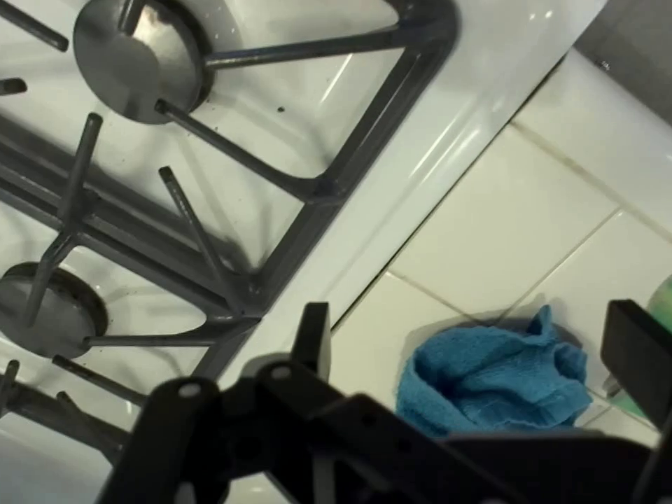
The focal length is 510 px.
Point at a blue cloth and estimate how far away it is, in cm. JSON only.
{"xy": [493, 379], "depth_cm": 33.2}
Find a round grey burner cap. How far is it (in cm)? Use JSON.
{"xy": [73, 319], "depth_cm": 37.9}
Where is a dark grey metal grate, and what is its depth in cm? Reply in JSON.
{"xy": [104, 219], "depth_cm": 32.1}
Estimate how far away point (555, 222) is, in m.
0.293
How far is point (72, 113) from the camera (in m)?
0.321
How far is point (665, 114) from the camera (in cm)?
119.2
